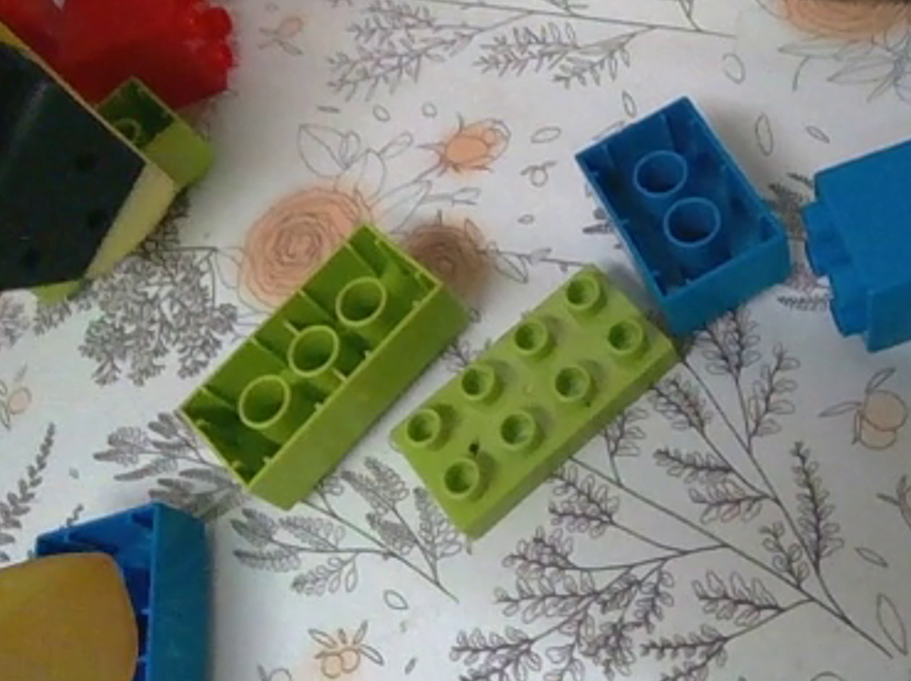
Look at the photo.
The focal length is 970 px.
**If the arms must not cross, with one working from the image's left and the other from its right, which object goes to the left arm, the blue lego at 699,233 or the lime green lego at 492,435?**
The lime green lego

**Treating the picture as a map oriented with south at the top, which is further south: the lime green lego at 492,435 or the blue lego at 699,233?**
The blue lego

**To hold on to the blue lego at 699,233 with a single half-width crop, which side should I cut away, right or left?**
Left

